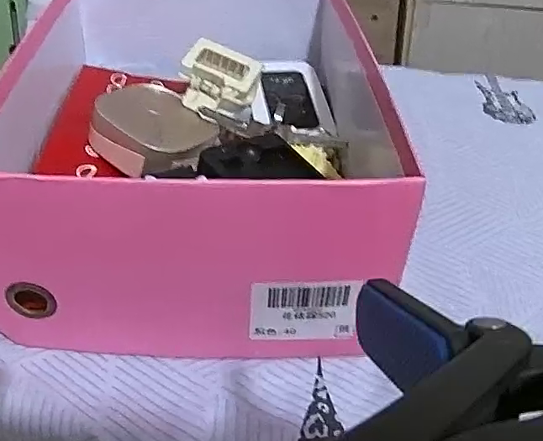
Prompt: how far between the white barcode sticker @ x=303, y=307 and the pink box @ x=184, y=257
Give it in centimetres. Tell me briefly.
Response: About 6.2cm apart.

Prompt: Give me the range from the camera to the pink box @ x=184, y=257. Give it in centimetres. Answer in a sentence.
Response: It's 26.4cm away.

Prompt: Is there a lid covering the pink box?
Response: No, there's no lid over the pink box.

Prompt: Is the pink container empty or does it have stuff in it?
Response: It has a jumble of items in it.

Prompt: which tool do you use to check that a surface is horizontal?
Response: A spirit level

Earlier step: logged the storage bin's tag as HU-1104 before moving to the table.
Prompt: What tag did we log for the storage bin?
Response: HU-1104

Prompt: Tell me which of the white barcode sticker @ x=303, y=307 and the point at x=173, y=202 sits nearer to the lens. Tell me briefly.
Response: Looks like the point at x=173, y=202.

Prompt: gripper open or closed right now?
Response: Can't tell from this view

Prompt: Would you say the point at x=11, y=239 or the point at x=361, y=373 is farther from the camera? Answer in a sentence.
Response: That's the point at x=361, y=373.

